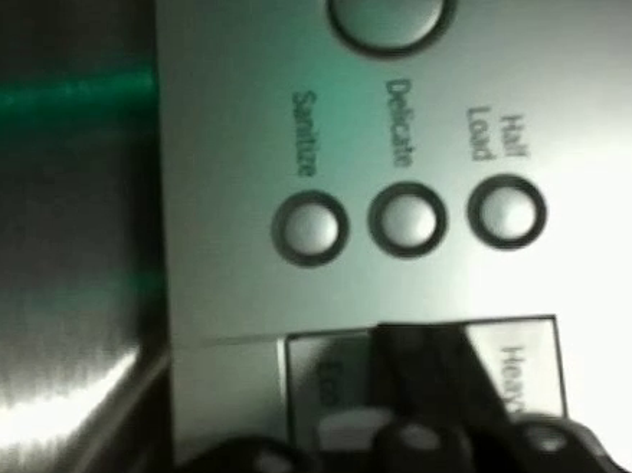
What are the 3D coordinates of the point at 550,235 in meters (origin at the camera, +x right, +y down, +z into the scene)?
(0.039, 0.000, 0.184)

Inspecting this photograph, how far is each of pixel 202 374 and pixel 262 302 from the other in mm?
16

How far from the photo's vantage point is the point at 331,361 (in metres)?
0.179

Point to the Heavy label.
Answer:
[513,374]

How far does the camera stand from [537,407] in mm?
177

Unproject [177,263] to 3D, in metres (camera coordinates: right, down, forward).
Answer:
(-0.025, 0.005, 0.186)

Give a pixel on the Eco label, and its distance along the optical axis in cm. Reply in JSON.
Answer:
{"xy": [333, 371], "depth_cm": 17.9}

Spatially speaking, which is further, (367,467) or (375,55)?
(375,55)

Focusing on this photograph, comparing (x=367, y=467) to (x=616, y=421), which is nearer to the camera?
(x=367, y=467)

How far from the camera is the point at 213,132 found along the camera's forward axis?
0.623ft

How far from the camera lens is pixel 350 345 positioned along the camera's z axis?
0.180 m

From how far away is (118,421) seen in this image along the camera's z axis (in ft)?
0.628

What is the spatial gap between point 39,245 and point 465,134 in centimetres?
8.1

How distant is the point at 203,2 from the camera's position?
195 millimetres

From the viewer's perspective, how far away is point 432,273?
18.2 cm

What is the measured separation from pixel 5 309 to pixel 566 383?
10.2 centimetres

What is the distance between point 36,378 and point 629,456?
0.345 ft

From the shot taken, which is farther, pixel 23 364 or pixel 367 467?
pixel 23 364

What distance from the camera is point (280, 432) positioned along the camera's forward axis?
0.583ft
